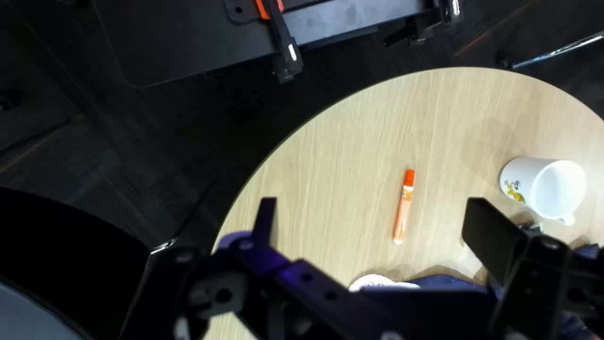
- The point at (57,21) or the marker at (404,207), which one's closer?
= marker at (404,207)
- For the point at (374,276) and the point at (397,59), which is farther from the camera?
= point at (397,59)
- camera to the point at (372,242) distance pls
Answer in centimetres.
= 60.9
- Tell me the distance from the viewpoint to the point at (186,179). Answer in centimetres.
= 127.2
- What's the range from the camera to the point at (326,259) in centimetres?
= 60.4
